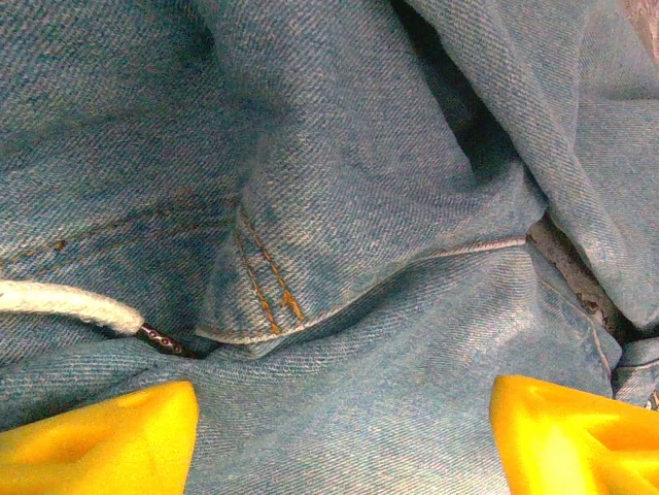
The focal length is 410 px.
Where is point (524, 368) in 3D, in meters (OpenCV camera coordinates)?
(0.081, 0.052, 0.172)

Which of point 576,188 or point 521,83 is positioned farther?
point 576,188

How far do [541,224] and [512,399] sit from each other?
0.165 metres

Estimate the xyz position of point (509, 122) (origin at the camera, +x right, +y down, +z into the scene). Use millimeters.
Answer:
(52, -37, 120)

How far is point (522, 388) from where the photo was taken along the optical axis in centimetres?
8.1

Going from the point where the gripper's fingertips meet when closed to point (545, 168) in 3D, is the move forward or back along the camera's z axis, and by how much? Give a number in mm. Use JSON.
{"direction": "forward", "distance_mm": 37}

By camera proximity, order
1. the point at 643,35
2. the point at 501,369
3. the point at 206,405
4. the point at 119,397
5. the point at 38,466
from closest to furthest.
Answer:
the point at 38,466 < the point at 119,397 < the point at 206,405 < the point at 501,369 < the point at 643,35

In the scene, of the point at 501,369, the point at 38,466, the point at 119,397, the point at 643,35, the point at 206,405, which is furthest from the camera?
the point at 643,35

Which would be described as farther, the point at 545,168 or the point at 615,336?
the point at 615,336

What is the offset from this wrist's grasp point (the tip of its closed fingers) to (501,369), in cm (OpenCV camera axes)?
(6.6, 1.4, 6.8)

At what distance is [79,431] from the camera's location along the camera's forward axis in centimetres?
7.1

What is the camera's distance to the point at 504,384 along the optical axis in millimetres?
86

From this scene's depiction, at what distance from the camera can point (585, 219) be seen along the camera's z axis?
15.0 centimetres

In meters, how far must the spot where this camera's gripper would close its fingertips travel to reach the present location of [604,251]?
0.136

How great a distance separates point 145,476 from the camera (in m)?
0.071

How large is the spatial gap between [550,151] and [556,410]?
0.285 feet

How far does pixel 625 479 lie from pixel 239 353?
7.9 cm

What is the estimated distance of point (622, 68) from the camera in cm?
19.8

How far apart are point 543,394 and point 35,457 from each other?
0.090 m

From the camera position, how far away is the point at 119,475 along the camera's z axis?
0.063 meters

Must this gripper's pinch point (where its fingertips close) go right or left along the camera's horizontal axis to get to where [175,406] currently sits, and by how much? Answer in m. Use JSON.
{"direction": "left", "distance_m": 0.034}

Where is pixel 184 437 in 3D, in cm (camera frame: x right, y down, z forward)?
(-3.2, 4.1, 8.7)

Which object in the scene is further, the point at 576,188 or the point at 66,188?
the point at 576,188

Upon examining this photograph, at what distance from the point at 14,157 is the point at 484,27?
4.61 inches

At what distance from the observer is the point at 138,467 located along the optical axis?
2.69 inches

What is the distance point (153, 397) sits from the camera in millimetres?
80

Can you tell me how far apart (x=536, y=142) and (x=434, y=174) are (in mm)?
36
